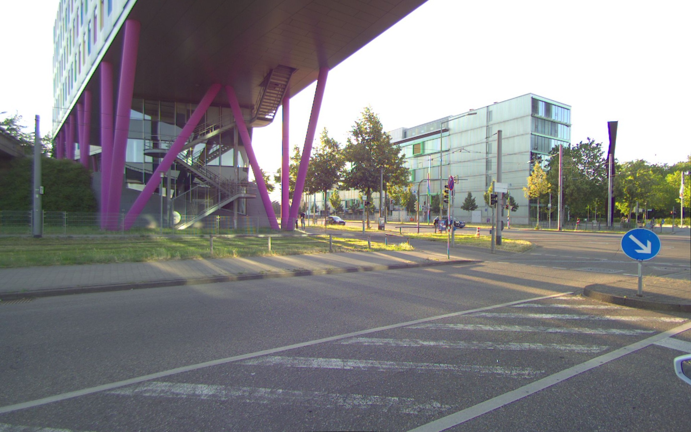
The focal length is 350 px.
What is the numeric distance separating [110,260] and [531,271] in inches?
490

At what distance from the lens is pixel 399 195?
59093 millimetres

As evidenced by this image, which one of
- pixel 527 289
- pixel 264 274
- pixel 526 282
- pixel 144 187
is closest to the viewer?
pixel 527 289

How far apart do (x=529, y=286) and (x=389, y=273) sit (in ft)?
11.6

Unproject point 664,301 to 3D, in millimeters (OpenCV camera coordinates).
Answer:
(5575, 1404, 6243)

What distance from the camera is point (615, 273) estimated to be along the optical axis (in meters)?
10.2

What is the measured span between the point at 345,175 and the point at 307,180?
11316 mm

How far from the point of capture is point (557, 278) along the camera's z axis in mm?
9378

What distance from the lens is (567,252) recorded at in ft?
54.1

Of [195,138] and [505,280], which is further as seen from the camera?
[195,138]

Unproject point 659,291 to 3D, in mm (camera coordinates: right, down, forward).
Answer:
(6111, 1366, 6962)

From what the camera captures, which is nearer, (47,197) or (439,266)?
(439,266)

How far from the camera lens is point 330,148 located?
1922 inches

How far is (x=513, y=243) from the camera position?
19791 mm

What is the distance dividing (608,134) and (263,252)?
71.9m

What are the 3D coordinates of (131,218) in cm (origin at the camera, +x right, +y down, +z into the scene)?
(-1630, -1, 2662)

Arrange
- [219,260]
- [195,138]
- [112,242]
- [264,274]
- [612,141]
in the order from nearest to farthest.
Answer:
[264,274] → [219,260] → [112,242] → [195,138] → [612,141]

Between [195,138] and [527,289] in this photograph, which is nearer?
[527,289]

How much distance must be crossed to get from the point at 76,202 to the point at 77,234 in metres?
12.4

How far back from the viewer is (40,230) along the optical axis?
20480 millimetres

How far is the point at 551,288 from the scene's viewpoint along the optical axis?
8.02m

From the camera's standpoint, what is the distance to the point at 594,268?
11.3 metres

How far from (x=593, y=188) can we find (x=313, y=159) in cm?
5495
